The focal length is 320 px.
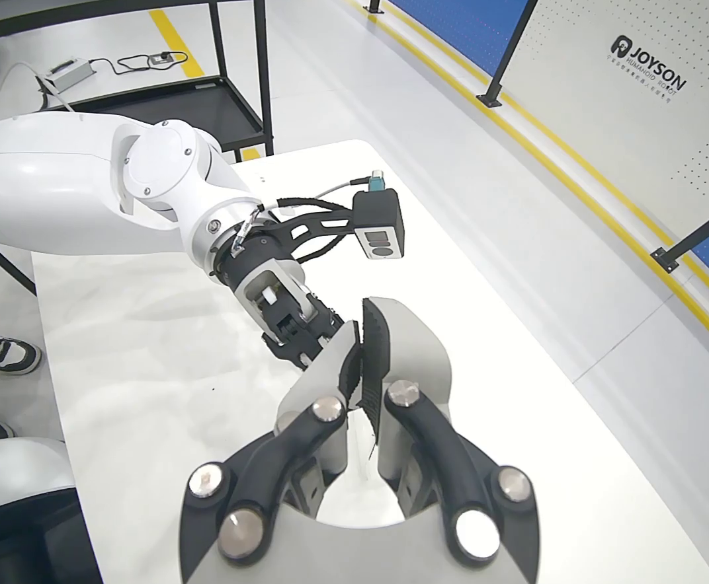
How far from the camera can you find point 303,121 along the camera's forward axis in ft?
5.927

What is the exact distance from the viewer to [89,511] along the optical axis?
0.968 feet

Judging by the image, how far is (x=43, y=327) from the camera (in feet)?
1.266

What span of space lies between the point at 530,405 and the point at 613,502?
14.5 cm

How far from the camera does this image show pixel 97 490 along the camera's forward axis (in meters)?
0.305

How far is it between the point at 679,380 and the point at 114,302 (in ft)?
6.257

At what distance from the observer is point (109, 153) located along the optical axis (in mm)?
257

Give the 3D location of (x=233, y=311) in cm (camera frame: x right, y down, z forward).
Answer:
(-16.1, 3.0, 43.2)

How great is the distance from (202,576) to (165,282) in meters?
0.453

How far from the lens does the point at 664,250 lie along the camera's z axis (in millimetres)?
1567

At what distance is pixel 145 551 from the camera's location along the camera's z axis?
0.284 metres

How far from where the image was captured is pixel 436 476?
68mm

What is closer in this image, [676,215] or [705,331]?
[705,331]

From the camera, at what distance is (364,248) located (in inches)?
10.56

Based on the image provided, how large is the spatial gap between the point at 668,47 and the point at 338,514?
2272mm

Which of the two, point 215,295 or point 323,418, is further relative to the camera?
point 215,295

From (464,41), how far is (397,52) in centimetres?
53.7

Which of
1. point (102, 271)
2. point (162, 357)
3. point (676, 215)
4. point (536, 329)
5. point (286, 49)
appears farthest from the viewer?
point (286, 49)

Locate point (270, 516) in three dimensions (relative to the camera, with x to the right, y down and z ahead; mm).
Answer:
(-16, 44, 60)

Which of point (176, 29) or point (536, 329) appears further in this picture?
point (176, 29)

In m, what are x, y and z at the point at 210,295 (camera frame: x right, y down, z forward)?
(-0.195, 0.009, 0.439)

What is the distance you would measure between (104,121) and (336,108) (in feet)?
6.247

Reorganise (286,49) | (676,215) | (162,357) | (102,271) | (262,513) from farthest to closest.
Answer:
(286,49) → (676,215) → (102,271) → (162,357) → (262,513)
